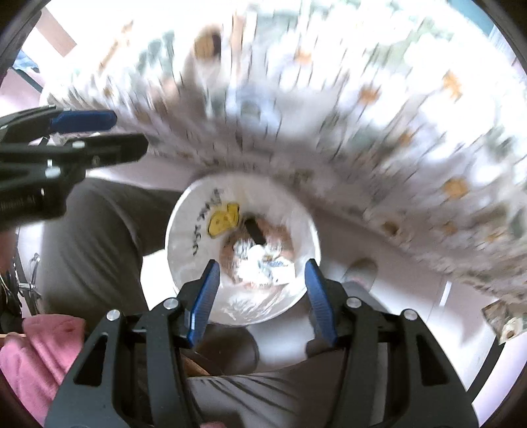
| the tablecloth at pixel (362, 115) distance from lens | 107 mm |
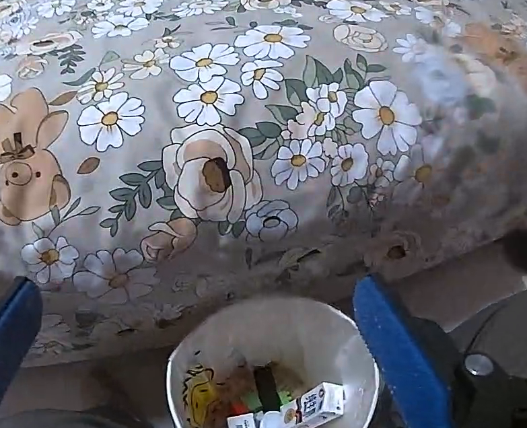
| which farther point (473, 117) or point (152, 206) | Point (473, 117) |
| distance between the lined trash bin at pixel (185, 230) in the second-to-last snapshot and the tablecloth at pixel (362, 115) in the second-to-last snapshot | 350 mm |
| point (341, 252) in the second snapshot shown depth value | 488 mm |
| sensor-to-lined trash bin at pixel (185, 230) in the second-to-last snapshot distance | 369 mm |
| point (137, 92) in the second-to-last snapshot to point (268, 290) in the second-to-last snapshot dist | 478 mm |
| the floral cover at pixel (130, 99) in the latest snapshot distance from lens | 367 mm |
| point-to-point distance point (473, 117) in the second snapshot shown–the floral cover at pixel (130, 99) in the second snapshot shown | 366 mm |
